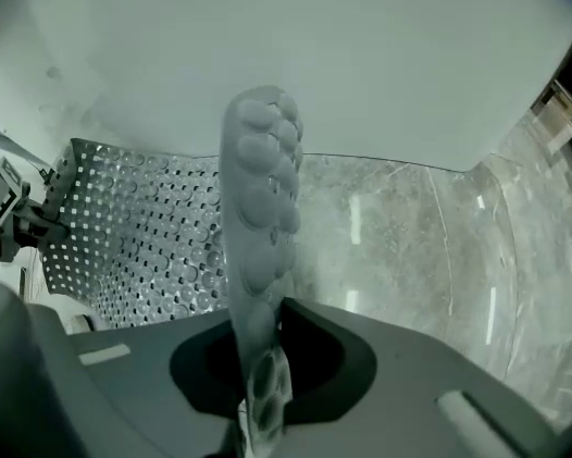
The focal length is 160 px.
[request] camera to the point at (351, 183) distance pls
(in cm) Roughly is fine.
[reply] around 19 cm
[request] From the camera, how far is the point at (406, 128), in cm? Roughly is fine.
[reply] around 15 cm
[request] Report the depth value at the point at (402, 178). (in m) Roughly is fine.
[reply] around 0.19 m
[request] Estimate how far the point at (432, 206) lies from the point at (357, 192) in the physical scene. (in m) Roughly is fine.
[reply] around 0.11 m
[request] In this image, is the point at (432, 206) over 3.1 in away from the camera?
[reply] yes
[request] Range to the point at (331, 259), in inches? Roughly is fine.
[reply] around 7 in
